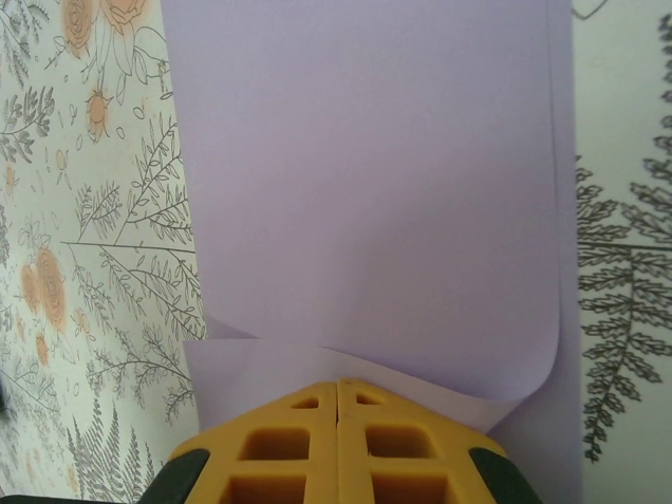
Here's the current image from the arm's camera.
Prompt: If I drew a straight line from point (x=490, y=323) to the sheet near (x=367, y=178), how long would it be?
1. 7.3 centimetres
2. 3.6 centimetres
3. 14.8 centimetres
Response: 2. 3.6 centimetres

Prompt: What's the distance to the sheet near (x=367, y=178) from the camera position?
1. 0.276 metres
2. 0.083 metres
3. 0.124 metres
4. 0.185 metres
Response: 2. 0.083 metres

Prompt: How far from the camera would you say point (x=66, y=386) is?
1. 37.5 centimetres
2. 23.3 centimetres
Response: 2. 23.3 centimetres

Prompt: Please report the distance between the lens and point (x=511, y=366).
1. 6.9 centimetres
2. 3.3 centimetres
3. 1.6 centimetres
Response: 1. 6.9 centimetres

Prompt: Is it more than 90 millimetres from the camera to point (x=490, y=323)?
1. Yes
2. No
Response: 2. No

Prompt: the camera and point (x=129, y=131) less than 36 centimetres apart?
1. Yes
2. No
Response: 1. Yes

